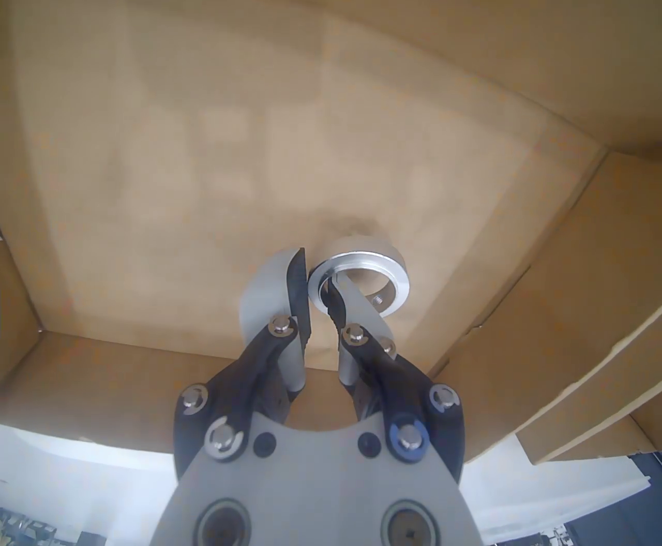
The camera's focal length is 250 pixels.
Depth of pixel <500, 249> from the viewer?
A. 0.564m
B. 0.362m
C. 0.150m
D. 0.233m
C.

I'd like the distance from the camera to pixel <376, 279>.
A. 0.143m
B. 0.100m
A.

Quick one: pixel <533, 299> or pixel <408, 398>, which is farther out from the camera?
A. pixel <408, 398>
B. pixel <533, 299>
B.

